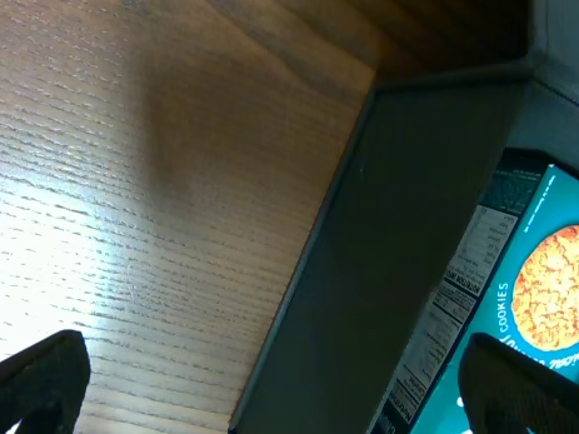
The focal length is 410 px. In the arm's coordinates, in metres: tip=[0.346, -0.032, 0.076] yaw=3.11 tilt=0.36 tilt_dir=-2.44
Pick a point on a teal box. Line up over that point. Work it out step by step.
Teal box: at (540, 209)
Spot straight below the gripper: (214, 242)
Offset right in the picture ~ 0.125 m
Offset up in the picture ~ 0.019 m
Picture right, in the arm's axes = (cos(yaw), sin(yaw)) = (cos(3.11), sin(3.11)) = (-1.000, 0.032)
Picture up, in the arm's axes = (-sin(yaw), cos(yaw)) = (-0.032, -1.000)
Move = offset right * picture right + offset up * picture up = 0.125 * (-1.000, 0.032) + 0.019 * (-0.032, -1.000) = (-0.126, -0.015) m
Goal = tip + move = (0.346, -0.032) + (-0.126, -0.015) = (0.220, -0.047) m
Distance to move = sqrt((-0.126)**2 + (-0.015)**2) = 0.127 m
Lined up before moving (within 0.02 m)? 0.127 >= 0.02, so no
